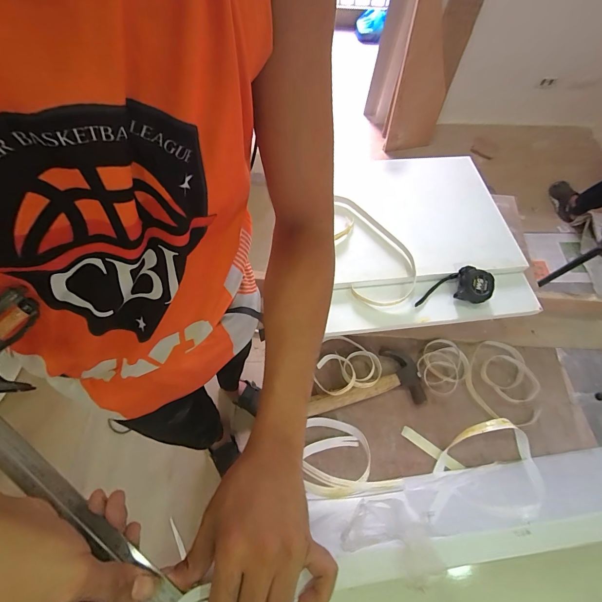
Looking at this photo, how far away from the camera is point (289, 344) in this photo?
0.34 m

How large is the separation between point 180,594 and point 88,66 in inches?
14.00

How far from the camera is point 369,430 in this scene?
2.142ft

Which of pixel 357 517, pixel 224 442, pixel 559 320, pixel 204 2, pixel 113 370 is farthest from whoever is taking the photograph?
pixel 224 442

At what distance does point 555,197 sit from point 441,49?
108.4 cm

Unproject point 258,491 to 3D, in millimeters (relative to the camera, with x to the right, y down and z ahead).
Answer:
(-36, 160, 266)

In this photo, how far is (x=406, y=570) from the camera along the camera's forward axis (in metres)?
0.26

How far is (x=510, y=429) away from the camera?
63.9 centimetres

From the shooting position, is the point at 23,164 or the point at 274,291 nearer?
the point at 23,164

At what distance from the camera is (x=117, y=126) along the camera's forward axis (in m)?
0.18

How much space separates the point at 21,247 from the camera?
20.9 centimetres

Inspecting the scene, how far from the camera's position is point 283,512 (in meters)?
0.26

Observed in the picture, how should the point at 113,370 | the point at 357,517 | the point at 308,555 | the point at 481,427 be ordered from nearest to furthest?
the point at 308,555, the point at 357,517, the point at 113,370, the point at 481,427

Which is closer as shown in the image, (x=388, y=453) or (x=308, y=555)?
(x=308, y=555)

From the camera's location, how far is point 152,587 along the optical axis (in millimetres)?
238

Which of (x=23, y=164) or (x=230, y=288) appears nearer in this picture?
(x=23, y=164)

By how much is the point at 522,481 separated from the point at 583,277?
1.59 metres

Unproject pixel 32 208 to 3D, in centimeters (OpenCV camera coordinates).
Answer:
(-16.7, -5.7, 19.7)

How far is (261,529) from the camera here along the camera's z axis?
0.25m

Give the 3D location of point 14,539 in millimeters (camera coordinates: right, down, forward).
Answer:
(-182, 152, 201)

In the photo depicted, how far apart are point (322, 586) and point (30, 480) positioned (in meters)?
0.24

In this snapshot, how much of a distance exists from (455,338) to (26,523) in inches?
28.89

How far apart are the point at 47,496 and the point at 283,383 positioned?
8.12 inches
